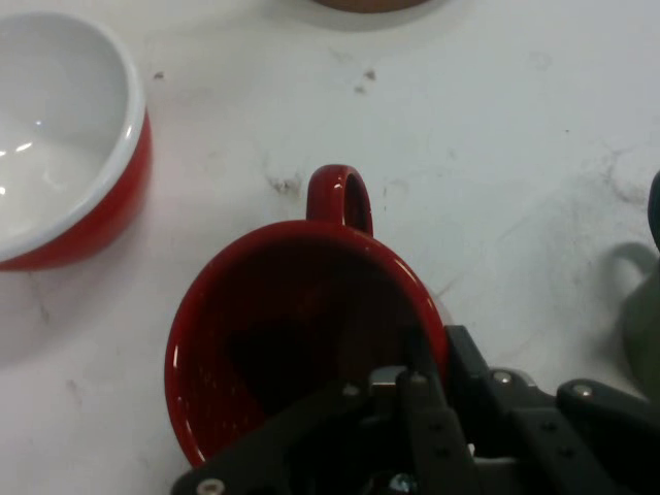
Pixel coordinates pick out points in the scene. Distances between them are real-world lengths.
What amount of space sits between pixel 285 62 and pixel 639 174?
211 millimetres

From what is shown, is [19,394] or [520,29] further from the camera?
[520,29]

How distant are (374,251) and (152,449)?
0.593ft

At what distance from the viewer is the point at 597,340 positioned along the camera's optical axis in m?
0.29

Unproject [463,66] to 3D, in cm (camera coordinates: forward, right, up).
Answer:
(36.3, 7.7, 10.5)

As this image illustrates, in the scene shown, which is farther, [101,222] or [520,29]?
[520,29]

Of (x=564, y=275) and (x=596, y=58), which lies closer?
(x=564, y=275)

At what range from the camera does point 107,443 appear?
30.5 cm

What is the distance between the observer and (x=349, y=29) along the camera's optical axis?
15.27 inches

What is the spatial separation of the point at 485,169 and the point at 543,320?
0.285 ft

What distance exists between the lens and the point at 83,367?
32.3 centimetres

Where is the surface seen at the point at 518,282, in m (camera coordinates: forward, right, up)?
(0.307, 0.092, -0.017)

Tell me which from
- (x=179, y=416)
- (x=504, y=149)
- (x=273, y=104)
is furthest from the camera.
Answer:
(x=273, y=104)

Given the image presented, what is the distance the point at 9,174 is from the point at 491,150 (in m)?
0.28

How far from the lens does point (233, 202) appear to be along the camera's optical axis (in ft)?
1.15

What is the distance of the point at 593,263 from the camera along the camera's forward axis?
12.03 inches

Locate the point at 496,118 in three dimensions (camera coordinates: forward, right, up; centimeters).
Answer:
(34.7, 9.2, 7.1)

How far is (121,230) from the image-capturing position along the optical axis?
1.118 feet

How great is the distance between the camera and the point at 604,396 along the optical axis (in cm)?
13.6

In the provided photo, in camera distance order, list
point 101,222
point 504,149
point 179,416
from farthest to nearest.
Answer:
1. point 504,149
2. point 101,222
3. point 179,416

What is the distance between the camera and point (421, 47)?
374 mm

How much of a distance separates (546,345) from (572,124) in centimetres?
12.5

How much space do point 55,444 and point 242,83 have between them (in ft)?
0.74
